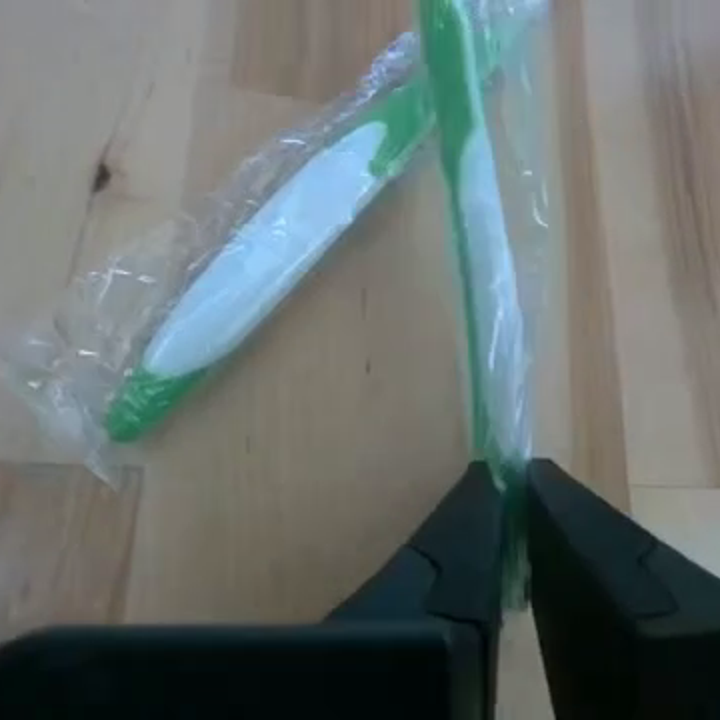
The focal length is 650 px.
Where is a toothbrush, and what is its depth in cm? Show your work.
Location: (277, 247)
Endpoints: (237, 228), (296, 283)
Size in pixels = √((296 − 237)² + (283 − 228)²) = 81 px
Actual size ≈ 1.4 cm
Distance from the camera = focal length × actual size / size in pixels = 650 × 1.4 / 81 = 11.2 cm
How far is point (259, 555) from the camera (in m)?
0.10
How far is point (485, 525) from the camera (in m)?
0.08
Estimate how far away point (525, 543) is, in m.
0.10
